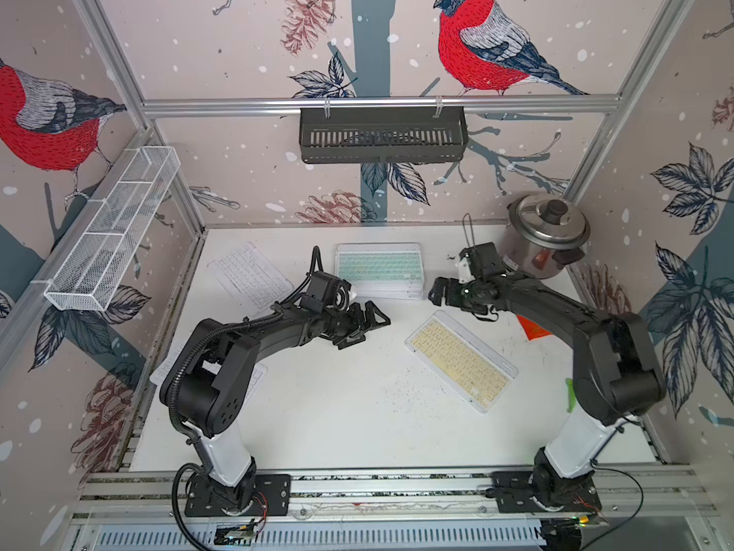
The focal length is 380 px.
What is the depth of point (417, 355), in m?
0.945
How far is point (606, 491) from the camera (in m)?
0.760
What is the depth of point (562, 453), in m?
0.625
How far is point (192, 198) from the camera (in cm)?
119.4
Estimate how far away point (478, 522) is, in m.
0.728
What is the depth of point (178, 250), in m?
1.187
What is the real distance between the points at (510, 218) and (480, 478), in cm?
62.9
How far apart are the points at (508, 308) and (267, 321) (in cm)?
42.6
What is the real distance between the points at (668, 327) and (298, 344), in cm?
78.6
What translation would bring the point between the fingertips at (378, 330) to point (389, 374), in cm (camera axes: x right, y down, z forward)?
2.8, 10.9, 0.6
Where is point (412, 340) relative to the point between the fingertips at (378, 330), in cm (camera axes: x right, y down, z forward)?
9.1, 3.9, 6.2
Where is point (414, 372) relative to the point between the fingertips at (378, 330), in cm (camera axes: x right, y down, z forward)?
9.0, 10.5, 0.8
